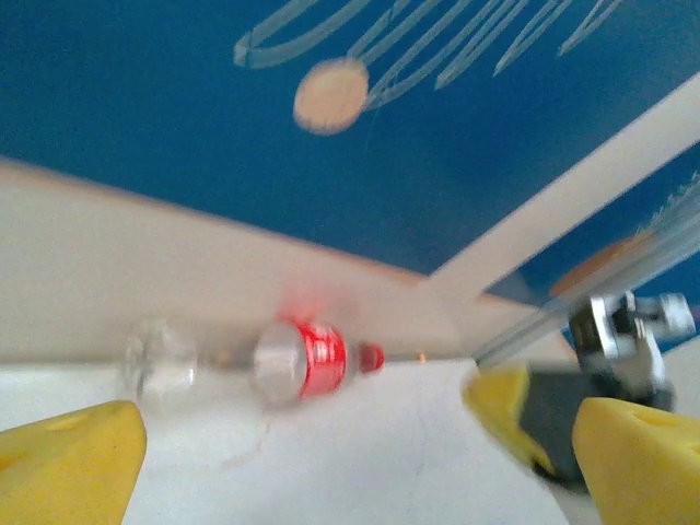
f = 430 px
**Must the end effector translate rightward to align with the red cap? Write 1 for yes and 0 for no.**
1

